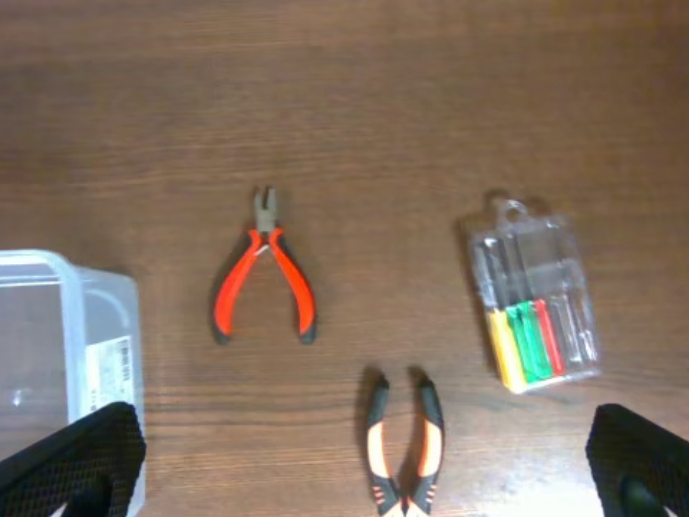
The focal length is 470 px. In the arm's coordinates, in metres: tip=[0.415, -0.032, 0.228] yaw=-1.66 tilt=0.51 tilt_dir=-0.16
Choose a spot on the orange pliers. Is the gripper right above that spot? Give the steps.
Orange pliers: at (263, 237)
Spot straight below the gripper: (350, 332)
Offset right in the picture ≈ -0.062 m
Offset up in the picture ≈ 0.067 m
Picture right, in the arm's axes = (cos(yaw), sin(yaw)) = (cos(-1.66), sin(-1.66)) = (-0.089, -0.996)
Picture up, in the arm's axes = (-sin(yaw), cos(yaw)) = (0.996, -0.089)
Move = offset right × picture right + offset up × picture up = -0.062 × (-0.089, -0.996) + 0.067 × (0.996, -0.089) = (0.072, 0.056) m
Target = tip + move = (0.415, -0.032) + (0.072, 0.056) = (0.487, 0.024) m
Distance to move = √(0.072² + 0.056²) = 0.091 m
Lined up (within 0.02 m)? 0.091 ≥ 0.02, so no
